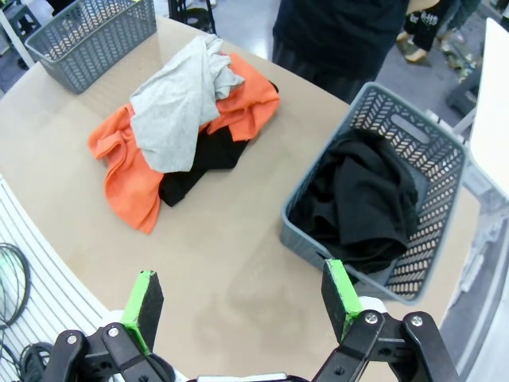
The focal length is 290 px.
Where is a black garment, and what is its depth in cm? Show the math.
Location: (218, 153)
Opposite edges: (170, 205), (231, 134)
Size in the image = sqrt((231 - 170)^2 + (205 - 134)^2) = 94 px
Actual size: about 16.1 cm
Distance = focal length * actual size / size in the image = 290 * 16.1 / 94 = 49.7 cm
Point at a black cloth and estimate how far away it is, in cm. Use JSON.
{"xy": [355, 207], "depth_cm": 32.0}
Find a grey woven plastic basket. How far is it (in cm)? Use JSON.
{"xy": [92, 33], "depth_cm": 48.1}
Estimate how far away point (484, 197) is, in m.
1.50
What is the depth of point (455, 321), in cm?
121.8
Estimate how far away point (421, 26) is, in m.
1.72
